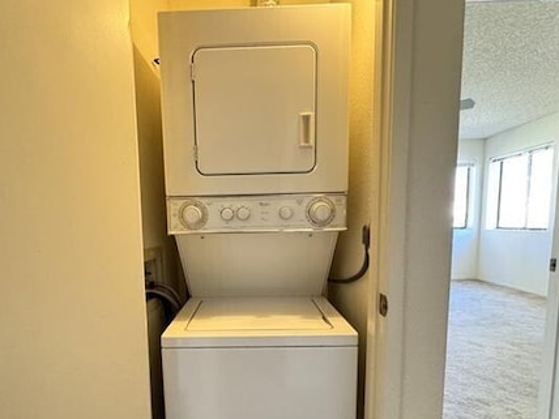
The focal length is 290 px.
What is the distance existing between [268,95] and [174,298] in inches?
38.2

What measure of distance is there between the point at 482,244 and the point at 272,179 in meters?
7.45

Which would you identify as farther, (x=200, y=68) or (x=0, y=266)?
(x=200, y=68)

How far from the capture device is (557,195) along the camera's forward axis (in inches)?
71.4

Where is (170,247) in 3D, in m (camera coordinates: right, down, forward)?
(-0.63, 0.22, 1.53)

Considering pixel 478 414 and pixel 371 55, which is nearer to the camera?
pixel 371 55

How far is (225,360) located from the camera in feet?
3.06

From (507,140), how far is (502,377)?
5.31 m

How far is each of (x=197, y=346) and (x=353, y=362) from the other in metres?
0.54

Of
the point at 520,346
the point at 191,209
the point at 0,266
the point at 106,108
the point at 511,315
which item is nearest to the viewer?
the point at 0,266

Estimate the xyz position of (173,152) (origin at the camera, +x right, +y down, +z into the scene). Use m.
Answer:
(-0.44, -0.22, 1.14)

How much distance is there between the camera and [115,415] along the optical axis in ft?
2.50

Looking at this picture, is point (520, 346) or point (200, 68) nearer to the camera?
point (200, 68)

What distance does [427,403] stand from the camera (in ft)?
2.91

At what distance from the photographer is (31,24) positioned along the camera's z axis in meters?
0.70

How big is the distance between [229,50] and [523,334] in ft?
14.8

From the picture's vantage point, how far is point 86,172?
75 centimetres

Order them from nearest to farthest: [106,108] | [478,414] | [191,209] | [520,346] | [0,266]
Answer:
[0,266]
[106,108]
[191,209]
[478,414]
[520,346]

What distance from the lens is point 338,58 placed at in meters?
1.22

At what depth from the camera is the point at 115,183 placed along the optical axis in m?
0.80

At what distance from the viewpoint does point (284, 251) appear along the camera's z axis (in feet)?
4.32

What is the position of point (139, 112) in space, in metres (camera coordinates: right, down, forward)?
(-0.58, -0.38, 1.14)

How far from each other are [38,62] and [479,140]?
8134 millimetres
